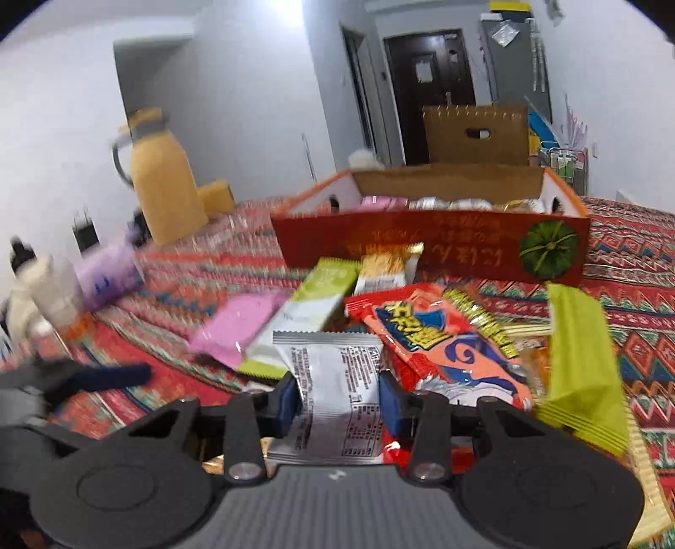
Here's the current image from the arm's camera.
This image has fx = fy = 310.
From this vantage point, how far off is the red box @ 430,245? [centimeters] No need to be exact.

28

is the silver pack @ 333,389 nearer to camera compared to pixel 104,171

Yes

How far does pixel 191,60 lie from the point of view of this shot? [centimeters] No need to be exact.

242

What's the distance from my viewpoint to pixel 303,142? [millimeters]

2634

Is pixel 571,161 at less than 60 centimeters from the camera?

No

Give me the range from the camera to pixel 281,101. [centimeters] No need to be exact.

244

